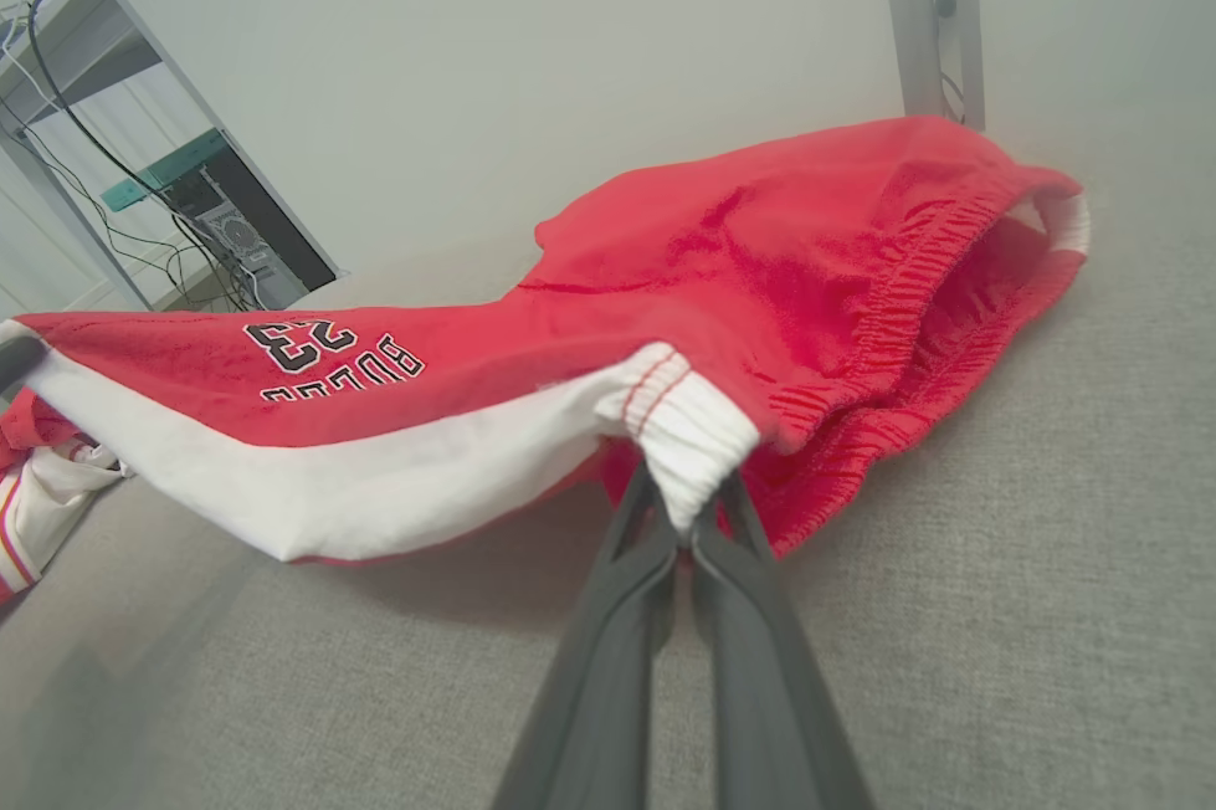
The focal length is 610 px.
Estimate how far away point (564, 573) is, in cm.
19.2
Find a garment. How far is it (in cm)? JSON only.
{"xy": [780, 292], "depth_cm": 20.7}
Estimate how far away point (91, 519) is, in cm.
37.8
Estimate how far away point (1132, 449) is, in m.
0.151
